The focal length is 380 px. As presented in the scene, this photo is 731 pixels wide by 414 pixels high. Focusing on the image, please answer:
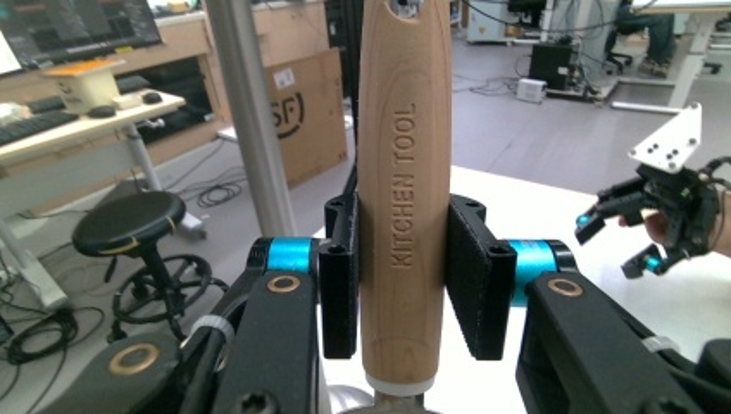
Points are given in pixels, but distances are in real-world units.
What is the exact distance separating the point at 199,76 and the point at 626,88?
3638 millimetres

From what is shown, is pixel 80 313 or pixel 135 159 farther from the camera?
pixel 135 159

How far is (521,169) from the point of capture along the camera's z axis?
2196 millimetres

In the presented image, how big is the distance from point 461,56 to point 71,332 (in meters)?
4.89

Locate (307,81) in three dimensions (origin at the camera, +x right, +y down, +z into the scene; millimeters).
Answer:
(-308, -662, 1975)

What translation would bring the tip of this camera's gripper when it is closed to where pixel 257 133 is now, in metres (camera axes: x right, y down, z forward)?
(-0.055, -0.039, 0.045)

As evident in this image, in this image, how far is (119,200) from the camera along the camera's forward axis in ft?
3.99

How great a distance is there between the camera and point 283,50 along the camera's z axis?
329.9 centimetres

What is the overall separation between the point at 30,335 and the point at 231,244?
0.76 metres

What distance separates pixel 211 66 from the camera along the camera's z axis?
2.80 metres

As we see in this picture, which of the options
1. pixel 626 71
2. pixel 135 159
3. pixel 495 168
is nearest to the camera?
pixel 135 159

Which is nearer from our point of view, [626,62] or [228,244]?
[228,244]

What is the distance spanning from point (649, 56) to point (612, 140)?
1.93 meters

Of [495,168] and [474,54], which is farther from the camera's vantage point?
[474,54]

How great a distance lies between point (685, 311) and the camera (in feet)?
1.50

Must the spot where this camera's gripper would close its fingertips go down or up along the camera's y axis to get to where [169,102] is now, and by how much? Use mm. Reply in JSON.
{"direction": "up", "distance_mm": 423}

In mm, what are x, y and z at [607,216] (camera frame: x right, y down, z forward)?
(295, 11, 453)

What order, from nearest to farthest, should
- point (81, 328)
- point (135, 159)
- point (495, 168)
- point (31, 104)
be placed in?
point (81, 328)
point (31, 104)
point (135, 159)
point (495, 168)

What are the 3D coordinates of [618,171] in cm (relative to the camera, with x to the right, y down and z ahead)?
(143.2, -20.2, 211.1)

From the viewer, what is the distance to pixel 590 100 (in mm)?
3078

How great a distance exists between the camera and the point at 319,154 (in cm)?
222.2

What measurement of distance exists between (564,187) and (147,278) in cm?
201.4

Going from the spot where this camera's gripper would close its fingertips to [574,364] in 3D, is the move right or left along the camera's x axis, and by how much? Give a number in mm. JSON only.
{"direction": "right", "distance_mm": 20}

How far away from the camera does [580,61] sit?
10.090 feet

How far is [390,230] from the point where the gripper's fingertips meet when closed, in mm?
30

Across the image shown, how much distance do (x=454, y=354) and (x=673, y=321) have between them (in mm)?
271

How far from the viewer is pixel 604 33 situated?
10.255ft
